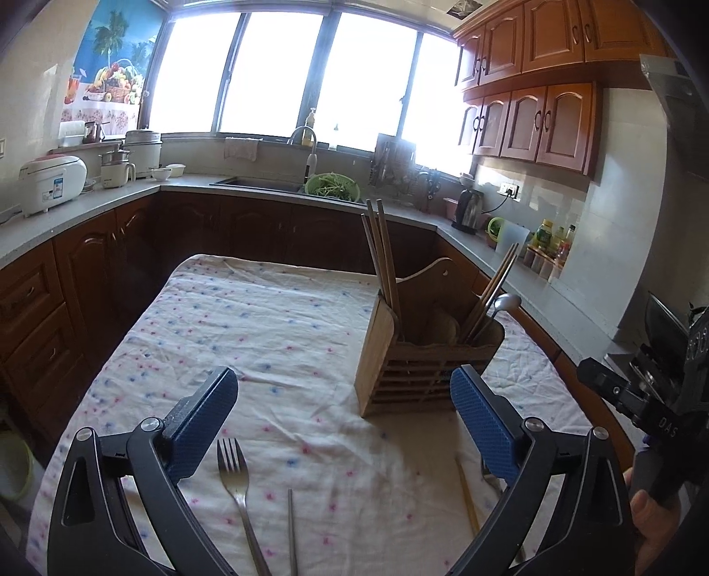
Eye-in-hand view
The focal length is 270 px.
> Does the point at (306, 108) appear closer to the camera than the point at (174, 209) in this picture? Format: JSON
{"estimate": false}
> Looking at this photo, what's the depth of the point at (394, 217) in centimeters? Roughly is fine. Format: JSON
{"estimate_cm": 127}
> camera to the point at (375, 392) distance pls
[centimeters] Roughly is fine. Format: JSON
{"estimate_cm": 28}
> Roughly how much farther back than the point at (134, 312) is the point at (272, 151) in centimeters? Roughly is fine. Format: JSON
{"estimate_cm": 49}
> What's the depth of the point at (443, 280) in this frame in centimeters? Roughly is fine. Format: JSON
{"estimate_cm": 30}
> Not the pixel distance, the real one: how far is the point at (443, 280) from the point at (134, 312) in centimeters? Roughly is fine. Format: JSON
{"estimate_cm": 138}
